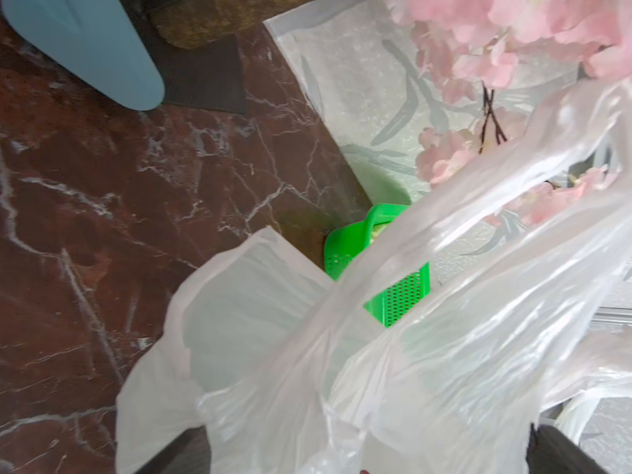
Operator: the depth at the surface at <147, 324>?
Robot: 0.31 metres
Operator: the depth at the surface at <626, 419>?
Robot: 0.64 metres
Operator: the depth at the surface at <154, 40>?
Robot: 0.32 metres
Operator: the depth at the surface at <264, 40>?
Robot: 0.44 metres
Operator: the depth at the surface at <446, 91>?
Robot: 0.26 metres
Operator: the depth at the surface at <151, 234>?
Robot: 0.32 metres
